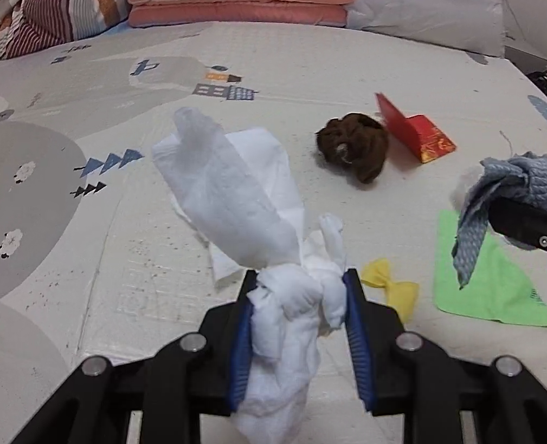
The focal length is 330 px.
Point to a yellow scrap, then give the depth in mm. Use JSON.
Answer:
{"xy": [389, 285], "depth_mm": 300}

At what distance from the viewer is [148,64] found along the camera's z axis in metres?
0.557

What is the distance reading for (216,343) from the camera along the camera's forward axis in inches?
3.21

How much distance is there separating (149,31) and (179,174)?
79.6cm

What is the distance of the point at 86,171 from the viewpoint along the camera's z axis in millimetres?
365

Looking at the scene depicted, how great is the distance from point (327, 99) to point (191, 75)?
0.749 feet

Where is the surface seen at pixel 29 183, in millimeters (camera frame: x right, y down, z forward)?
(-336, -44, 364)

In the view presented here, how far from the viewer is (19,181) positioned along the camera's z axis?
0.369 m

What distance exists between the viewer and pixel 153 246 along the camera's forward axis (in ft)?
0.991

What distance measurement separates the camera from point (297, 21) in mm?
724

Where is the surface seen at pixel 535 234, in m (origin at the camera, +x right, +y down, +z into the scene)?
(0.114, 0.008, 0.113)

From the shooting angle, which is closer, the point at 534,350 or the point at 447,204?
the point at 534,350

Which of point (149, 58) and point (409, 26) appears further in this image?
point (409, 26)

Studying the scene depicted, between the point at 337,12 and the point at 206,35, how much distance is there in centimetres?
33.8

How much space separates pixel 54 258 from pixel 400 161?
1.423ft

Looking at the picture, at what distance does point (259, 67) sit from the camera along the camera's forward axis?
0.549 metres

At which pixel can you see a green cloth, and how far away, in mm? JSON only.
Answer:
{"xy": [490, 280], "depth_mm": 301}

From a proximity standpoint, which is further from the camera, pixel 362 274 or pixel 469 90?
pixel 469 90

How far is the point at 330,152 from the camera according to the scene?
37.9cm
